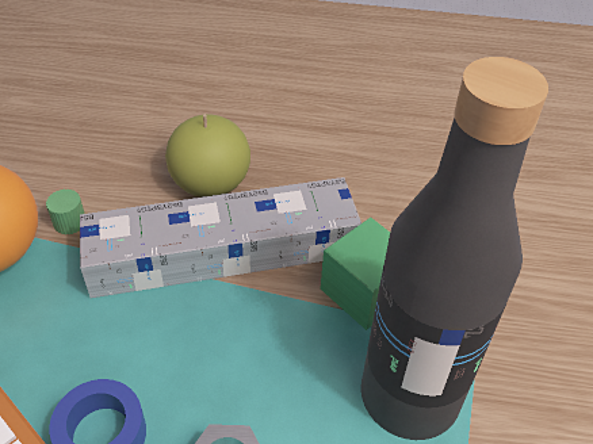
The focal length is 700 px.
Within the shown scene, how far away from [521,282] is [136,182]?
29.0cm

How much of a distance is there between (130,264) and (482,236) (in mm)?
242

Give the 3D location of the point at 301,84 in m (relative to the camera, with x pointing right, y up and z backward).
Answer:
(0.004, 0.122, -0.617)

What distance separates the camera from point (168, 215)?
1.523 ft

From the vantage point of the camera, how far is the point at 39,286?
466mm

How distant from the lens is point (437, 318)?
12.30 inches

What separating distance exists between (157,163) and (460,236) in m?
0.319

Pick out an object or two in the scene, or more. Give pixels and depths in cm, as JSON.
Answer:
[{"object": "cap", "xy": [65, 210], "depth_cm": 48.1}, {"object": "bottle", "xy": [452, 257], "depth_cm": 29.1}]

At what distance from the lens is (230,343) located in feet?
1.449

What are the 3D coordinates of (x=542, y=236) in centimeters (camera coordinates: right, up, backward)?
(17.7, -1.0, -50.8)

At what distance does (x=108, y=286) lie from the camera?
1.492ft

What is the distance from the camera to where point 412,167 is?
1.808 ft

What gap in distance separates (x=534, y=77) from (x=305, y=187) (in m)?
0.248

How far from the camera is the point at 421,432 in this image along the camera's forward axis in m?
0.396

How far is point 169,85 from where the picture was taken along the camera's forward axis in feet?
2.003
